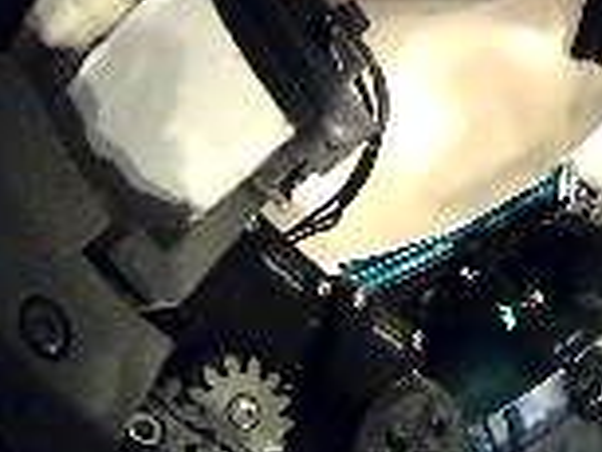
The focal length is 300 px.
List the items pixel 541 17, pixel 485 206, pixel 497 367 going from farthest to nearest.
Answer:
1. pixel 497 367
2. pixel 485 206
3. pixel 541 17

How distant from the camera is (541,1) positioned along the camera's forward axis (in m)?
0.110

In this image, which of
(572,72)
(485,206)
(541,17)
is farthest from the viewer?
(485,206)

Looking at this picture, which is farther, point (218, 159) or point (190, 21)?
point (218, 159)

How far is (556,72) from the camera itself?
0.147 m

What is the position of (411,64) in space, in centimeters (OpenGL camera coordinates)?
(5.8, 9.0, -14.4)

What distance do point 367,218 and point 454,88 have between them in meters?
0.113

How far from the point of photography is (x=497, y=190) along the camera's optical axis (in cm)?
22.5

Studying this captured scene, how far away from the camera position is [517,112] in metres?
0.171

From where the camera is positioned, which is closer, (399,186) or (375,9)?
(375,9)

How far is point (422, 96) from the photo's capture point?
0.521 feet

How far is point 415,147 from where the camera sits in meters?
0.184

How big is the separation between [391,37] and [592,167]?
34.7 cm

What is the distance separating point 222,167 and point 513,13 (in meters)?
0.208

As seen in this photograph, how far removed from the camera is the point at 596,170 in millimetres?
251

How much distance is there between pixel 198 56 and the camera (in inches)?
5.45

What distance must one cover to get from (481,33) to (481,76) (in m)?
0.031

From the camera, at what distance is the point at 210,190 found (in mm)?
193

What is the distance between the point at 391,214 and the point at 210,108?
0.473 ft

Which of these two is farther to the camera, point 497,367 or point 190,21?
point 497,367

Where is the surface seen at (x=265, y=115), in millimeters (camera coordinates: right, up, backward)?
(-22, 57, -162)

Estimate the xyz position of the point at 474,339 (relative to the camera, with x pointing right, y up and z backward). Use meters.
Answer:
(0.202, -0.164, -0.352)

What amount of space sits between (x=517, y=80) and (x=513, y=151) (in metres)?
0.067
